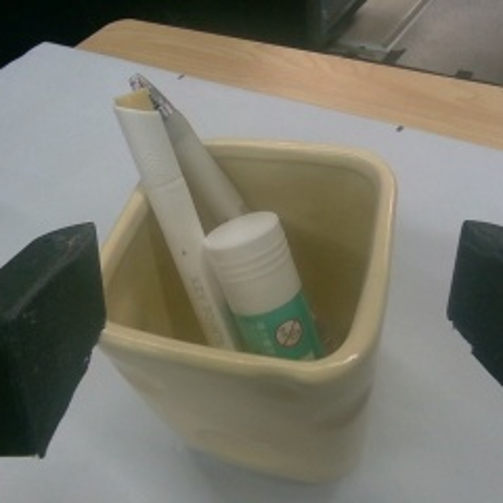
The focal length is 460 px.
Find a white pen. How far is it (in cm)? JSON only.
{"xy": [162, 183], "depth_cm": 14.0}
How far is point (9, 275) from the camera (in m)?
0.08
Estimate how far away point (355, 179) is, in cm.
14.7
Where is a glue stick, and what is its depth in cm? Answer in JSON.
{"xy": [246, 246], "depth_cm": 13.8}
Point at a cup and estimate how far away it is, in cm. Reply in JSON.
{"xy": [265, 411], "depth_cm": 12.1}
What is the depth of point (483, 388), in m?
0.20
